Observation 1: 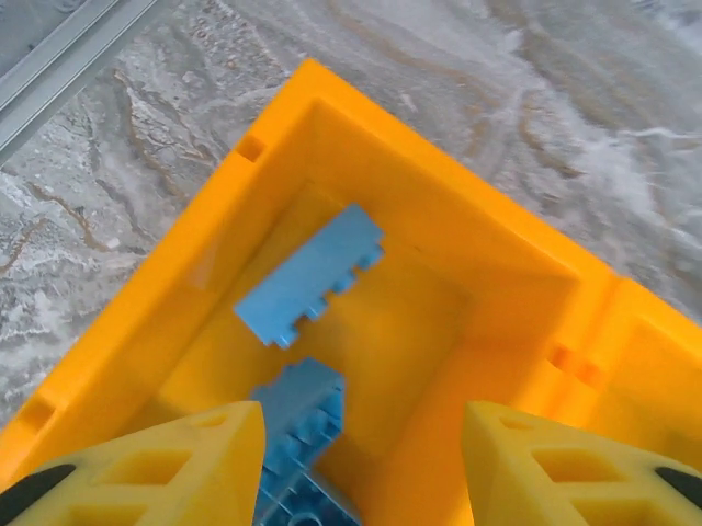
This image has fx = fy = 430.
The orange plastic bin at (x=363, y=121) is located 88 mm from the end effector's fingertips.
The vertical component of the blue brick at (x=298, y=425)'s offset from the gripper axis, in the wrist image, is 40 mm down.
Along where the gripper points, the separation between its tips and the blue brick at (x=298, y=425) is 38 mm.
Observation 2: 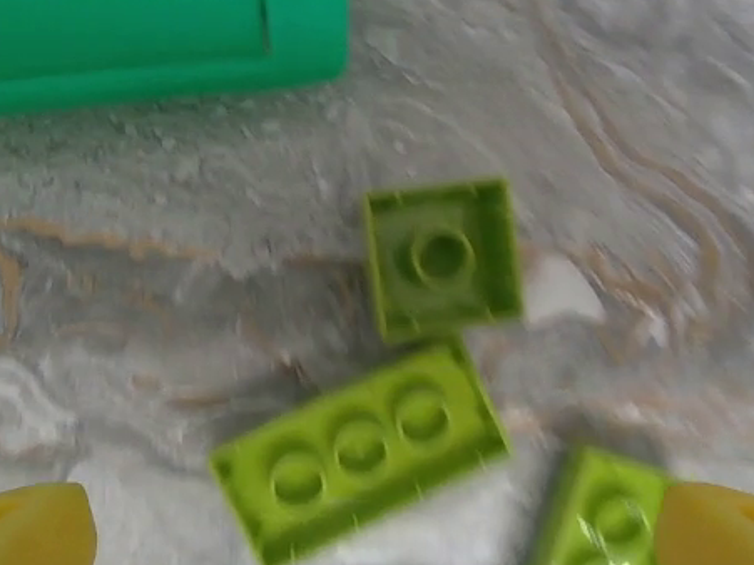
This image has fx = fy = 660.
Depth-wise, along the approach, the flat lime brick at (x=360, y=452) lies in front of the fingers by 51 mm.
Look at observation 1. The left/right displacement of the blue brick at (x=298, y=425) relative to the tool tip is 21 mm to the left.
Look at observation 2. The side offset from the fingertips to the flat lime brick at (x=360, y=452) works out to 3 mm to the left.
